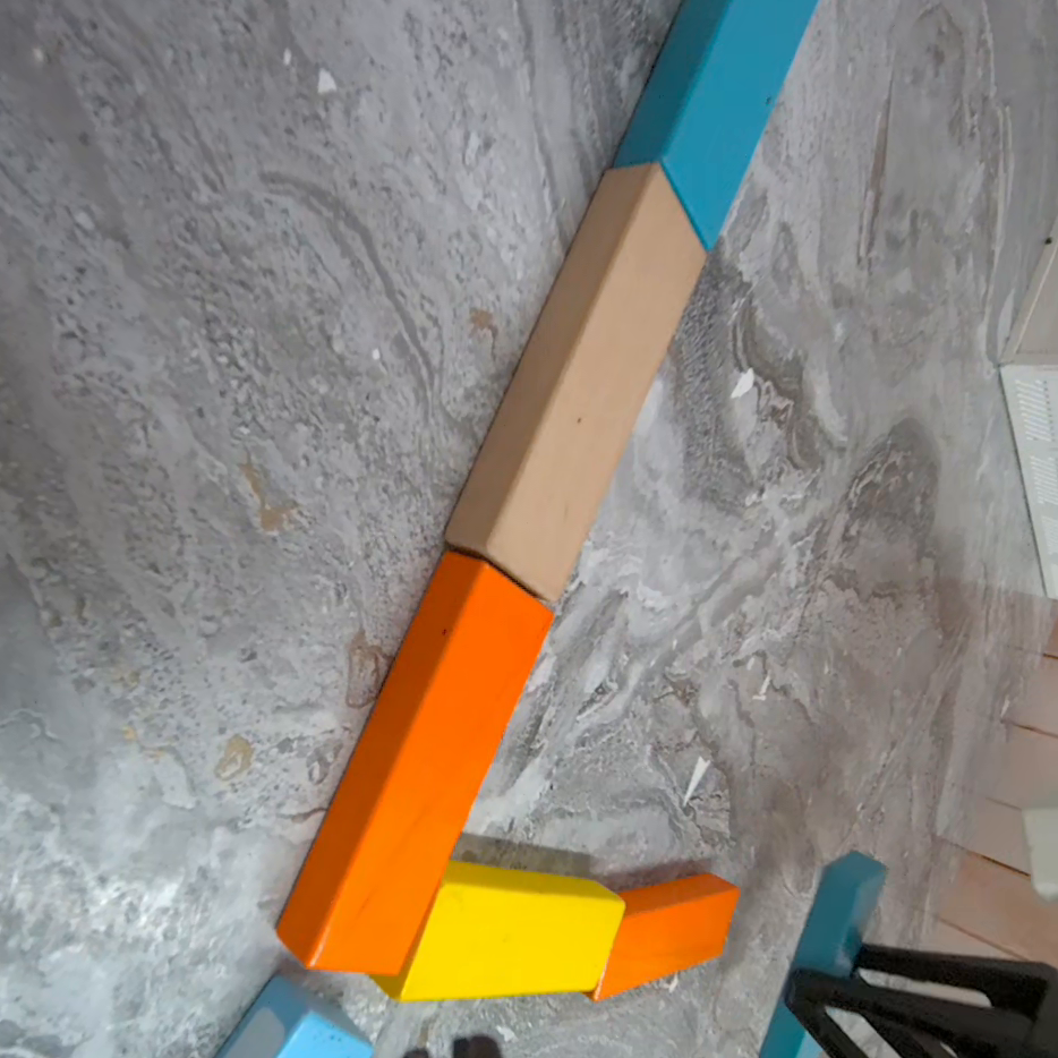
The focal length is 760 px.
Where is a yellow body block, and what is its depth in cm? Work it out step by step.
Position in the image: (518, 929)
Edge pixels: (496, 867), (501, 996)
Span in pixels = √((501 - 496)² + (996 - 867)²) = 129 px
True span ≈ 3.6 cm
Distance from the camera = focal length · true span / span in pixels = 760 · 3.6 / 129 = 21.2 cm
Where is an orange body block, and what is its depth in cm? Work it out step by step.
Position in the image: (374, 868)
Edge pixels: (357, 747), (475, 798)
Span in pixels = √((475 - 357)² + (798 - 747)²) = 129 px
True span ≈ 3.0 cm
Distance from the camera = focal length · true span / span in pixels = 760 · 3.0 / 129 = 17.7 cm
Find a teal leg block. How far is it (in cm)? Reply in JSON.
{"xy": [736, 33], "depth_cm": 17.3}
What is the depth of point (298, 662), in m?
0.155
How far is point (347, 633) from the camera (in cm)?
16.1
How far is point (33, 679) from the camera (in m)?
0.122
